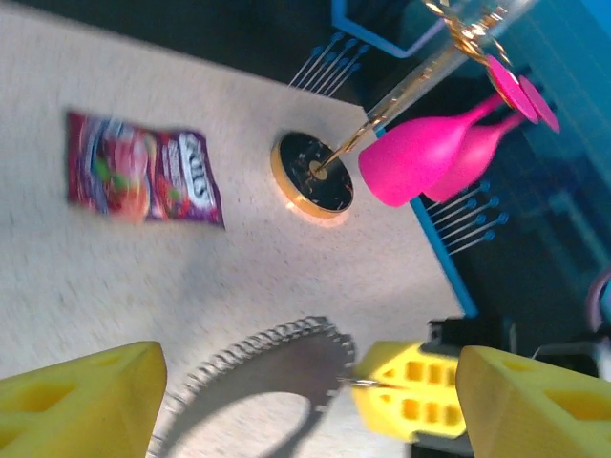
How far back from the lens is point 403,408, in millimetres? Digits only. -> 195
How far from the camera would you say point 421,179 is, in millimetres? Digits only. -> 408
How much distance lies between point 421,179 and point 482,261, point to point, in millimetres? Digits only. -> 429
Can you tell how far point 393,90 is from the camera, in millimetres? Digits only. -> 839
